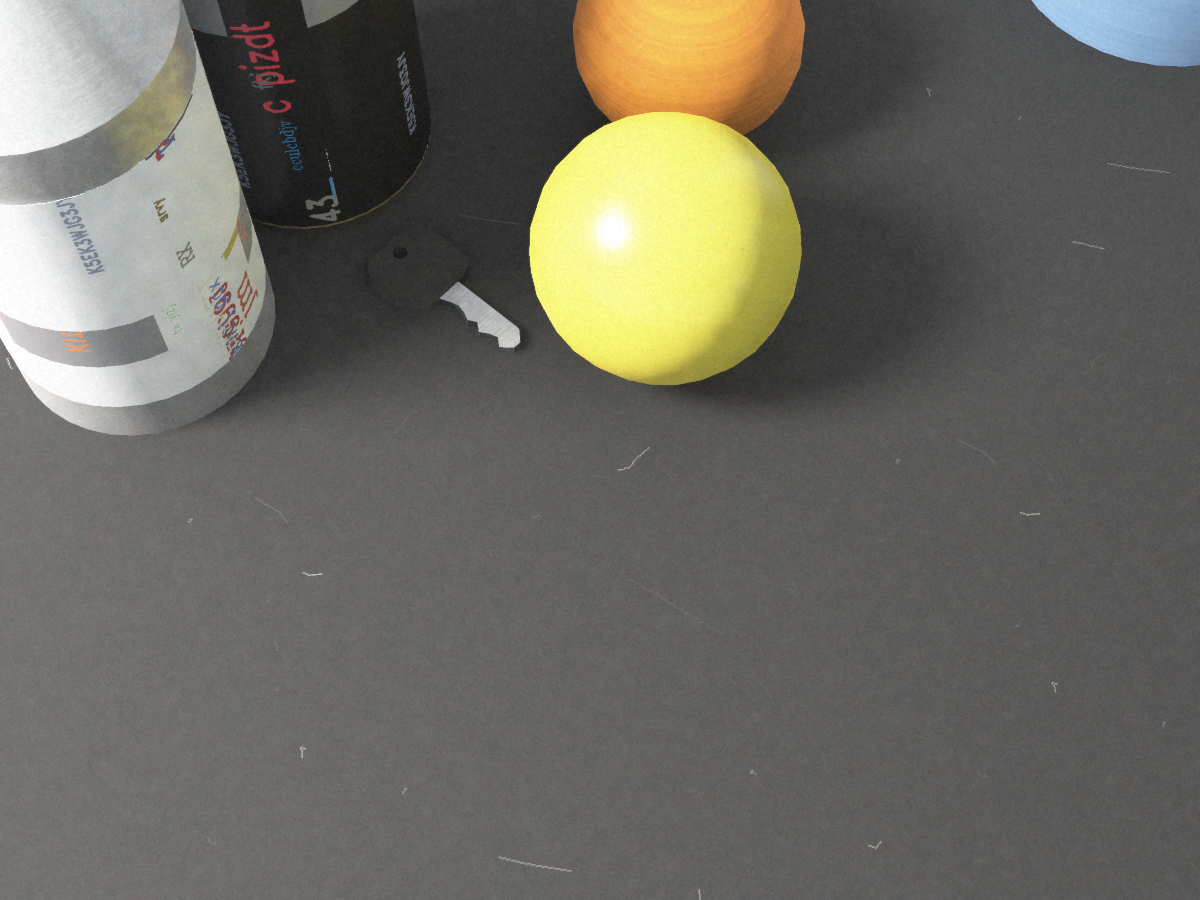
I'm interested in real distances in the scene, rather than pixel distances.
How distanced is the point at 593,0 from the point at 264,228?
108mm

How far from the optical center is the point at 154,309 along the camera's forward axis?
433mm

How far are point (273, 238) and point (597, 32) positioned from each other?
10.4cm

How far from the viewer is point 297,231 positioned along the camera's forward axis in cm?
50.5

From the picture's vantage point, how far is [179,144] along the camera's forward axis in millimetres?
402

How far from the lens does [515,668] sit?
44.6cm

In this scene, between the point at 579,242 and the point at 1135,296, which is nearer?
the point at 579,242

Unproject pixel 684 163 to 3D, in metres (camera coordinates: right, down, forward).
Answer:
(0.019, -0.066, 0.432)

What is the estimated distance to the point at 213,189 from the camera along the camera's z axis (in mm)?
425

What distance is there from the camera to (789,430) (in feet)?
1.556

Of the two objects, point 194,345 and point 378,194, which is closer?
point 194,345

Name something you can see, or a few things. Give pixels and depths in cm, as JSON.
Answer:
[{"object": "ball", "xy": [665, 248], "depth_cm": 42.7}]

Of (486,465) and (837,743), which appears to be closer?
(837,743)

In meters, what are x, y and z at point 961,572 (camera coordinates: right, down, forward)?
(0.088, 0.030, 0.455)

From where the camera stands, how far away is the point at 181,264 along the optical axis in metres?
0.427

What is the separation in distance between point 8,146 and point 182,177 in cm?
4.5

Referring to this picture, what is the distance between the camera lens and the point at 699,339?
43.8 centimetres

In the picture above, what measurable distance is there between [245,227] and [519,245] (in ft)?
0.263
